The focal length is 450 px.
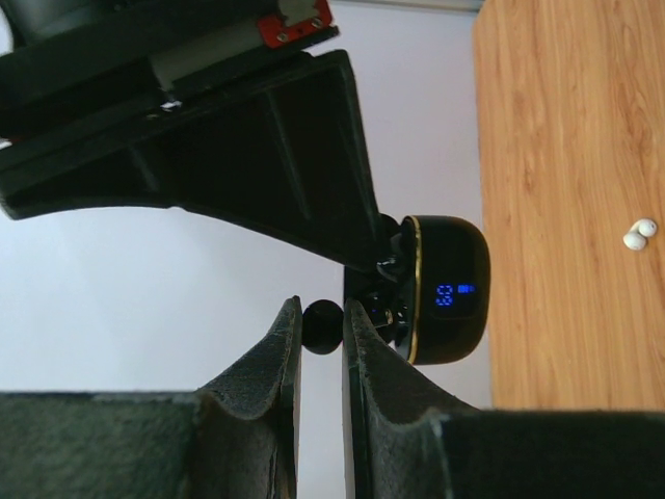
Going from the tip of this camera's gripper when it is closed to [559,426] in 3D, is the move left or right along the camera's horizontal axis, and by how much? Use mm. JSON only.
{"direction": "right", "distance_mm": 19}

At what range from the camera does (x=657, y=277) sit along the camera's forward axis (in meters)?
0.36

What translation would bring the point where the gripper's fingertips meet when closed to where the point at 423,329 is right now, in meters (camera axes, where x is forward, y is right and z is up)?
(0.003, 0.033, -0.008)

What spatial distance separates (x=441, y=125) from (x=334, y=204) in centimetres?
66.6

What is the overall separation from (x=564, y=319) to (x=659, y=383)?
0.14 meters

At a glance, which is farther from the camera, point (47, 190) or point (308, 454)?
point (308, 454)

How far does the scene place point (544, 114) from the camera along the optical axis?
548mm

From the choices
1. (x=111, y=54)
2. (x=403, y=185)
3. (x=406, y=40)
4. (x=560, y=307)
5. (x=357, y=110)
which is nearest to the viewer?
(x=111, y=54)

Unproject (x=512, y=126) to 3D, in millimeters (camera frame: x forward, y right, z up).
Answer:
(633, 253, 173)

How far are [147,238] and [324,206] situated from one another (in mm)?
580

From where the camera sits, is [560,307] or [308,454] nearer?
[560,307]

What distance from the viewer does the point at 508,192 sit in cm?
63.6

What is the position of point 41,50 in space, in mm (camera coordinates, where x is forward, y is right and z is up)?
(98, -64, 44)

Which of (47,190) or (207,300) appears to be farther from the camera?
(207,300)

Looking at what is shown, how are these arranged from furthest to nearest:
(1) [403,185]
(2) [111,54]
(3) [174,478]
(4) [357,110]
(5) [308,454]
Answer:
(1) [403,185]
(5) [308,454]
(4) [357,110]
(2) [111,54]
(3) [174,478]

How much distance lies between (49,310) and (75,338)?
0.06 meters

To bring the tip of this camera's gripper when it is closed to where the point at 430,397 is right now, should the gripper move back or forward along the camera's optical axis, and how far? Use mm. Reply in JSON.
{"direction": "back", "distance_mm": 76}

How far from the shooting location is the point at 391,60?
30.93 inches

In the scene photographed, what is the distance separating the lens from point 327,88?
135mm

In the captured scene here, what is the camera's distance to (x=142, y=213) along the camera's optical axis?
2.202ft

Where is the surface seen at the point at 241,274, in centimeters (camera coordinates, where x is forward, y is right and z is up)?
(66.6, -13.5, -3.8)

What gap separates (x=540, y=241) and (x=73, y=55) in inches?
21.35

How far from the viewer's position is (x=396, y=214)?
716 millimetres

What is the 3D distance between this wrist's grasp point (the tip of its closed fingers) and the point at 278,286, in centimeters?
52.7

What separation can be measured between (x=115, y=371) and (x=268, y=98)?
0.60m

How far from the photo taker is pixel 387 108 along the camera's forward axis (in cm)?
76.2

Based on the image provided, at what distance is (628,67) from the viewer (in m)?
0.41
